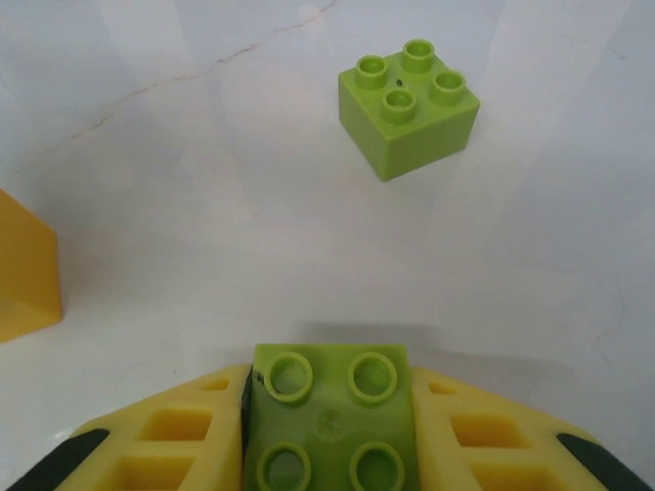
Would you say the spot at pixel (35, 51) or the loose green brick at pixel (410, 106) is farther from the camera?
The spot at pixel (35, 51).
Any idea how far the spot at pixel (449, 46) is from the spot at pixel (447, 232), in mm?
Approx. 86 millimeters.
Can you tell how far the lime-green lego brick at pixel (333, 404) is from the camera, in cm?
Approx. 7.4 centimeters.
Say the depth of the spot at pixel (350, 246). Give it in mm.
Approx. 116 millimeters.
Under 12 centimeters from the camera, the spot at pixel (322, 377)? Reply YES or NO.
YES.
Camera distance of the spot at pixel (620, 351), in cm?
Approx. 9.8 centimeters.
